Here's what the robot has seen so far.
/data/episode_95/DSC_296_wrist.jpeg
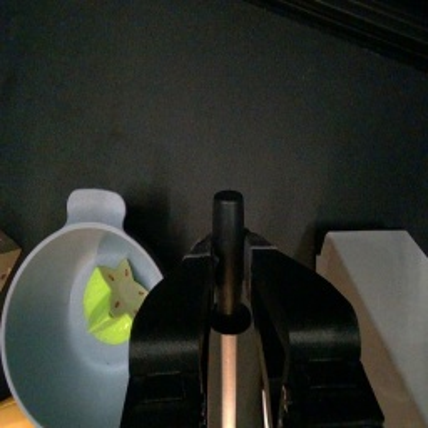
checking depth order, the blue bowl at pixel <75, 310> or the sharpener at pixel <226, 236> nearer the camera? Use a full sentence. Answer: In the depth comparison of the blue bowl at pixel <75, 310> and the sharpener at pixel <226, 236>, the closer one is the sharpener.
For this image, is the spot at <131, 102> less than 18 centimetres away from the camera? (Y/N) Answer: N
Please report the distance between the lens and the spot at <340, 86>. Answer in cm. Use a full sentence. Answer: The camera's distance to the spot at <340, 86> comes out to 24.9 centimetres.
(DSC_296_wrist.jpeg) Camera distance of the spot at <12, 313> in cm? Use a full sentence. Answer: From where the picture was taken, the spot at <12, 313> is about 18.9 centimetres away.
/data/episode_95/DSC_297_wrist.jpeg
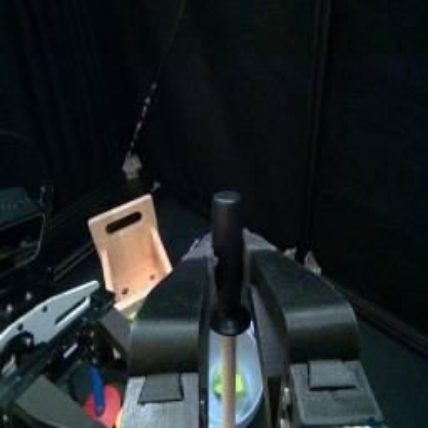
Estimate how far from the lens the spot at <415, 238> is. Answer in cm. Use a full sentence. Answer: Along the camera's viewing axis, the spot at <415, 238> is 40.5 centimetres out.
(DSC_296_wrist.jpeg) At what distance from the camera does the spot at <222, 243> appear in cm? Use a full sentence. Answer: The camera's distance to the spot at <222, 243> comes out to 12.0 centimetres.
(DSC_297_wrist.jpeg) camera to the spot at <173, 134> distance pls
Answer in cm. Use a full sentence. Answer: From the lens, the spot at <173, 134> is about 73.2 centimetres away.
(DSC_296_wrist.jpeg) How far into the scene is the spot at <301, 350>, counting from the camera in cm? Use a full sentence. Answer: Looking through the camera, the spot at <301, 350> is about 7.1 centimetres away.
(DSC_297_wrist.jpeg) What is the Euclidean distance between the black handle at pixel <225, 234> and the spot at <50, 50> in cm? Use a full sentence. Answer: The 3D distance between the black handle at pixel <225, 234> and the spot at <50, 50> comes to 78.5 centimetres.
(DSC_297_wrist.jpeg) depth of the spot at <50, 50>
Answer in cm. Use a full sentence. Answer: The spot at <50, 50> appears at a camera distance of 68.3 centimetres.
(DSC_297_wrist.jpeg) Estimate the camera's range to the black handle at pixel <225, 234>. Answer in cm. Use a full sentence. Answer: In camera coordinates, the black handle at pixel <225, 234> has a depth of 11.8 centimetres.
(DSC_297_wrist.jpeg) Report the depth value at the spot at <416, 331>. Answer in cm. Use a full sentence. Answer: From where the picture was taken, the spot at <416, 331> is about 45.1 centimetres away.
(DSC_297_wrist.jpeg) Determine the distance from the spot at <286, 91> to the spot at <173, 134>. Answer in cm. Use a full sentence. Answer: The segment joining the spot at <286, 91> and the spot at <173, 134> has a length of 36.4 centimetres.
